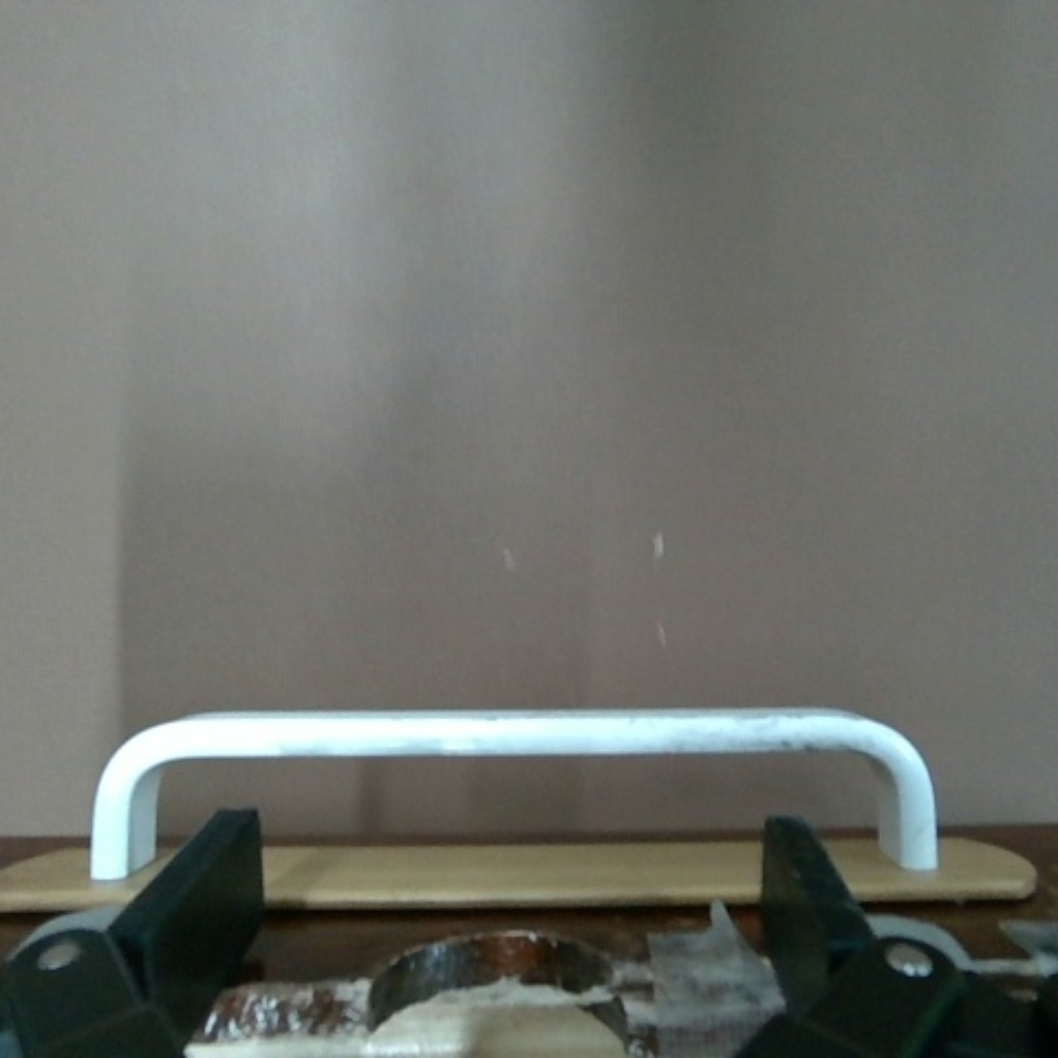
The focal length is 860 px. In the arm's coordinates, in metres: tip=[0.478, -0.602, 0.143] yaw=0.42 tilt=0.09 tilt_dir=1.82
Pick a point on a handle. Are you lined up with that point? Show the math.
Handle: pixel (512, 730)
Going straight down, the gripper lands at: (531, 708)
Gap right in the image ≈ -0.001 m
Gap up in the image ≈ 0.018 m, after correcting for the viewing angle (in raw pixels, the point is below the landing spot)
Image right, in the arm's axes = (cos(yaw), sin(yaw)) = (cos(0.42), sin(0.42)) = (0.913, 0.408)
Image up, in the arm's axes = (-sin(yaw), cos(yaw)) = (-0.408, 0.913)
Move = gap right × image right + gap up × image up = -0.001 × (0.913, 0.408) + 0.018 × (-0.408, 0.913) = (-0.008, 0.016) m
New position = tip + move = (0.478, -0.602) + (-0.008, 0.016) = (0.470, -0.586) m
Distance to move = √((-0.008)² + 0.016²) = 0.018 m
Lined up (within 0.02 m)? 0.018 < 0.02, so yes
